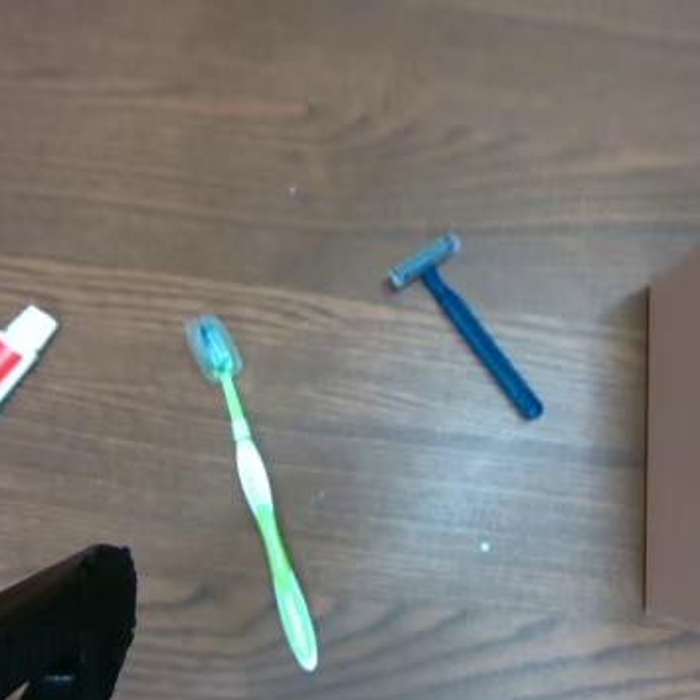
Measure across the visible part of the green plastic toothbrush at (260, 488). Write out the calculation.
True size ≈ 18.2 cm
Opposite edges: (203, 316), (318, 659)
Apparent size = sqrt((318 - 203)^2 + (659 - 316)^2) = 362 px
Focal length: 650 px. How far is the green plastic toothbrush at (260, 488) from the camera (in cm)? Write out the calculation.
Distance from the camera = focal length * true size / apparent size = 650 * 18.2 / 362 = 32.7 cm
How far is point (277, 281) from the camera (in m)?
0.36
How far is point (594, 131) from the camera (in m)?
0.41
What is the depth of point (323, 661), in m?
0.32
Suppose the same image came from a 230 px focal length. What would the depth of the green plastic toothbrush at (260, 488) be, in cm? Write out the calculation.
Distance from the camera = focal length * true size / apparent size = 230 * 18.2 / 362 = 11.6 cm
